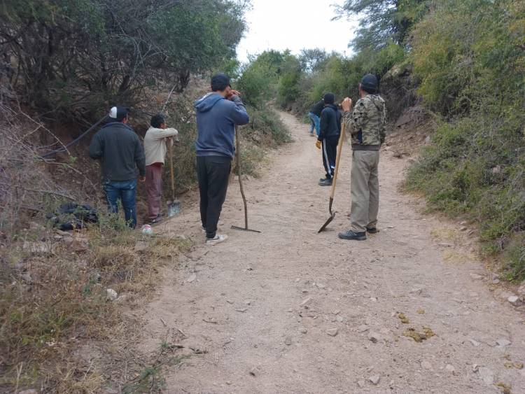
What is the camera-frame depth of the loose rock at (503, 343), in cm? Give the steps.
Edges: (496, 343), (511, 343)
Physical span parallel to the image plane: about 11.2 cm
Span in the image = 511 - 496 = 15 px
Focal length: about 420 px
Depth = focal length * physical span / span in the image = 420 * 11.2 / 15 = 313.6 cm
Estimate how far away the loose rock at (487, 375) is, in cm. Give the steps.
Edges: (486, 367), (486, 384)
Physical span parallel to the image plane: about 11.1 cm
Span in the image = 384 - 367 = 17 px
Depth = focal length * physical span / span in the image = 420 * 11.1 / 17 = 274.2 cm
